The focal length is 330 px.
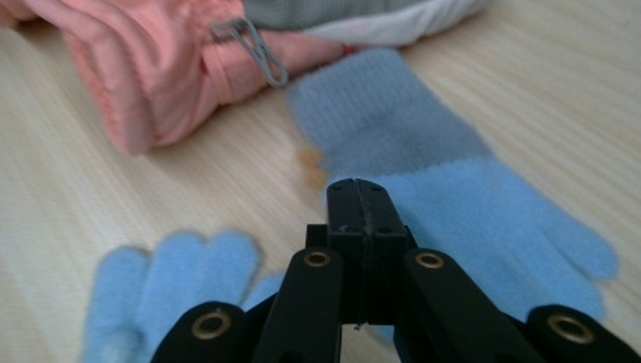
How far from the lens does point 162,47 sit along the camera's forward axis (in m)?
0.106

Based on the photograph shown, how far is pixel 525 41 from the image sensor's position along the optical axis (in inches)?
6.37

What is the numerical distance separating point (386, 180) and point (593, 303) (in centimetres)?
8.6

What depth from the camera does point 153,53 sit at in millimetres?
104

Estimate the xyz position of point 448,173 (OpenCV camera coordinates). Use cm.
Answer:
(4.6, -0.3, 11.7)

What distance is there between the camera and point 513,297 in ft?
0.311

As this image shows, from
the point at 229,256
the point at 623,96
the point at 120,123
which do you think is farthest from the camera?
the point at 623,96

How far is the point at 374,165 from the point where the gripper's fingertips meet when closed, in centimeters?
1.9

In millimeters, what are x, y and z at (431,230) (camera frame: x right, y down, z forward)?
(37, 16, 108)

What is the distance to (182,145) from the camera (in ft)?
0.468

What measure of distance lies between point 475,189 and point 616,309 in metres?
0.067

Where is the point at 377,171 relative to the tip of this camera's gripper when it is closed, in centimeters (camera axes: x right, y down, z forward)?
(1.2, -1.0, 0.9)

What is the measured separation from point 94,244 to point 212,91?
2.96 inches

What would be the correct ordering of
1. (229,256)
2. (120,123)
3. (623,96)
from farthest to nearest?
(623,96) → (229,256) → (120,123)

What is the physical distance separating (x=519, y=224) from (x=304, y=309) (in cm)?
10.1

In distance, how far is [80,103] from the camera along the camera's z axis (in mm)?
151

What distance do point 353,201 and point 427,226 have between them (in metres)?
0.034

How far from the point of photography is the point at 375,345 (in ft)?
0.371

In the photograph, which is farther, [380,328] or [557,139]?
[557,139]

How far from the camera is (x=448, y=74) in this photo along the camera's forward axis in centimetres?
15.5

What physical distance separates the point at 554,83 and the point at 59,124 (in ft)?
0.747

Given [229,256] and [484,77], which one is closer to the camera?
[229,256]

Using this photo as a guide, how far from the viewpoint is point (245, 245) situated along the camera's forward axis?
0.126 m

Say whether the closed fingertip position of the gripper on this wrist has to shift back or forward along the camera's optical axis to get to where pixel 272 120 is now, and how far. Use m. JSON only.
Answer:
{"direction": "forward", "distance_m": 0.034}

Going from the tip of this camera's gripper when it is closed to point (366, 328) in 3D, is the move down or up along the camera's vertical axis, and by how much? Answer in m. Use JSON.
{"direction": "down", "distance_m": 0.043}

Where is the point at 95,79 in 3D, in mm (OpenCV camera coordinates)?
(-97, -44, 142)

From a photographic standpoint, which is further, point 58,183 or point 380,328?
point 58,183
